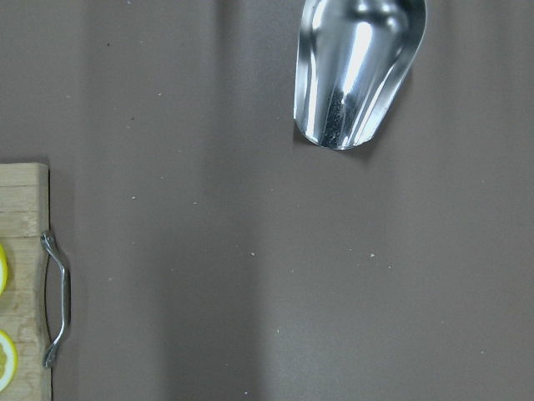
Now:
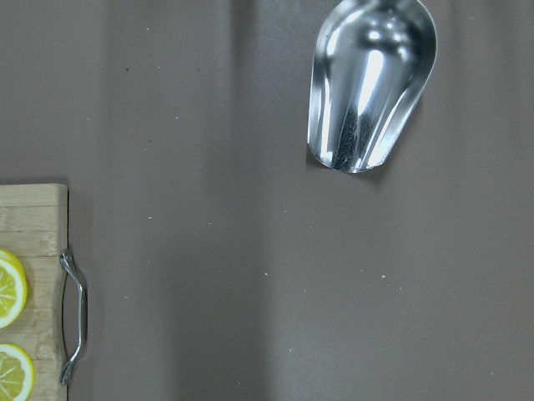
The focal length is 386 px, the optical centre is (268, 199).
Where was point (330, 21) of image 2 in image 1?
out of view
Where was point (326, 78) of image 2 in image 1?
[312, 53]
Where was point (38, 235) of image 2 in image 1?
[18, 215]
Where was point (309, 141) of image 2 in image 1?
[295, 117]
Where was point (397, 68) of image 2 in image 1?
[386, 40]
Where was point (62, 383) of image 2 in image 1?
[45, 366]
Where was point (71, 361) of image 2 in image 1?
[54, 344]
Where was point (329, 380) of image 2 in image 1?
[317, 360]
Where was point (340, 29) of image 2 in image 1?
[326, 0]
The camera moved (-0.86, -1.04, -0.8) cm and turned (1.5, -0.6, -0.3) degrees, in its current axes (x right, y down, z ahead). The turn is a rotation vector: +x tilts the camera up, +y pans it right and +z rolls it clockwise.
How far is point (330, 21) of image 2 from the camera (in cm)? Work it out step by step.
Match in image 1: out of view, so can't triangulate
Depth by eye: about 31.8 cm
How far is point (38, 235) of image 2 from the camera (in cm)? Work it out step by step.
Match in image 1: (18, 215)
Lens distortion: small
With the camera's turn undone = (18, 215) rotated by (-1.5, 0.6, 0.3) degrees = (23, 224)
Parallax in x = 23 - 38 = -15 px
Pixels from centre = 23 - 268 = -245 px
Depth = (focal length * move right - pixels from centre * move ahead) / parallax = (386 * (-0.86) - (-245) * (-0.8)) / (-15) = (-331.96 - 196) / (-15) = -527.96 / (-15) = 35.2 cm
